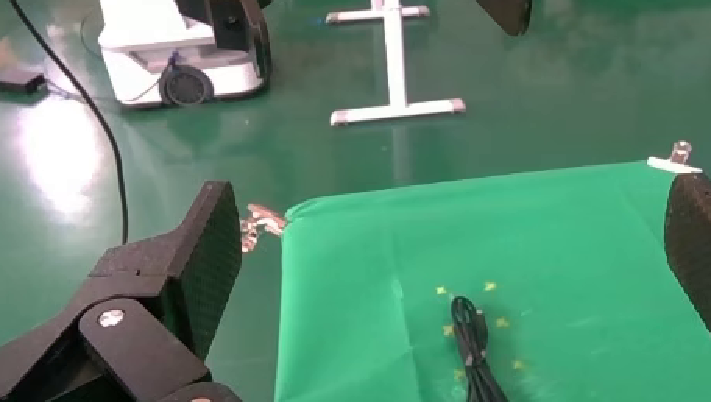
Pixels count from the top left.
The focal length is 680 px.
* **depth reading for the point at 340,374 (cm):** 74.3
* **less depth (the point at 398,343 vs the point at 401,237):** point at 398,343
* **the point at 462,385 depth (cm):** 72.1
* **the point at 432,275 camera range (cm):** 85.9
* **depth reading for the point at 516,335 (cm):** 76.9
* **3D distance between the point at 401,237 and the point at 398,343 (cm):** 18.9
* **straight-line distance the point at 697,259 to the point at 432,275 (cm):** 73.3
